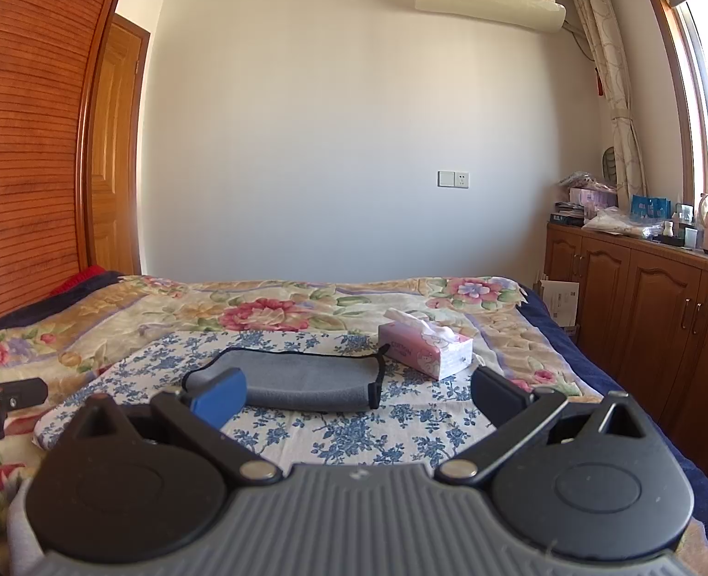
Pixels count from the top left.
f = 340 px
The distance from the camera to pixel x=145, y=383 comes out to 0.47m.
Checking pixel x=604, y=330 against pixel x=349, y=206, the one with less depth is pixel x=604, y=330.
The distance between the lens and pixel x=242, y=102 is 1.65m.
Looking through the camera, pixel x=233, y=341 is about 0.67m away.
The distance between the lens and pixel x=245, y=94 is 1.64m.
The z-distance from the camera to pixel x=403, y=191 is 1.73m.
Taking depth into account, pixel x=233, y=341 and pixel x=403, y=191 are 1.33m apart.
